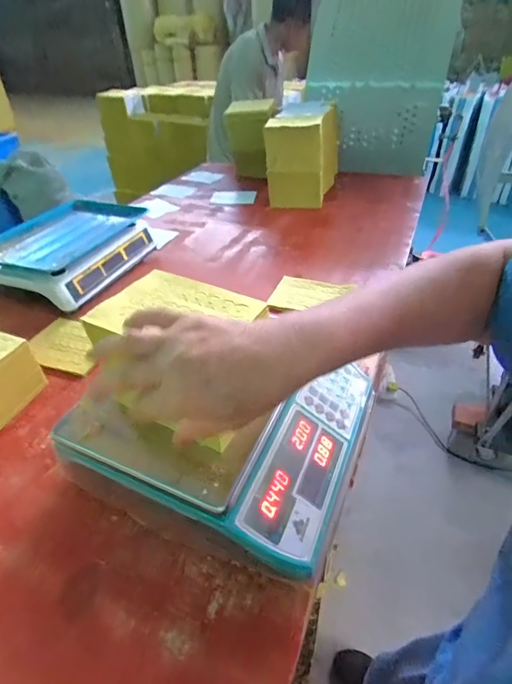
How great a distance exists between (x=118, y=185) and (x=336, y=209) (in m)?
1.82

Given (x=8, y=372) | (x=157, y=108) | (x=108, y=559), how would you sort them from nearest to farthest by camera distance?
(x=108, y=559) → (x=8, y=372) → (x=157, y=108)

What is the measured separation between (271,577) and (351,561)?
972 millimetres

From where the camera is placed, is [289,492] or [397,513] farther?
[397,513]

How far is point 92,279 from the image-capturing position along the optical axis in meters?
0.78

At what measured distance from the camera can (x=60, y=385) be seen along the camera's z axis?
624mm

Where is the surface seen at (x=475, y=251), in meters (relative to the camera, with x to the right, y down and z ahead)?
(0.192, -0.080, 0.327)

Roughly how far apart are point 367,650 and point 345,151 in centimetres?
159.6

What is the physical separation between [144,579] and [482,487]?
1315 mm

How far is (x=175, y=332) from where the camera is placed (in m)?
0.27

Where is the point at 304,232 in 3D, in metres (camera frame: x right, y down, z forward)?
(0.131, -0.299, 1.020)

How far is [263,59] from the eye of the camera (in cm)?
145.4

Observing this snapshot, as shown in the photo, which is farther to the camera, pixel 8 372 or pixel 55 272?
pixel 55 272

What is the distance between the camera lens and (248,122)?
1190 millimetres

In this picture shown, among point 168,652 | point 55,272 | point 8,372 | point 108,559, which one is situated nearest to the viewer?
point 168,652

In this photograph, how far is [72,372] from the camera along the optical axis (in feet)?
2.11

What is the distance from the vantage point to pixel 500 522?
1261 mm

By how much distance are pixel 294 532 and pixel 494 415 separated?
43.15 inches

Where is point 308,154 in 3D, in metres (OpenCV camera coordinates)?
(0.147, -0.523, 1.036)

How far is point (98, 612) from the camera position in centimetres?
39.0

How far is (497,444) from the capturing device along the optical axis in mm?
1182

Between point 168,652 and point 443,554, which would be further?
point 443,554

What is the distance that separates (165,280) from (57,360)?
13.26 inches
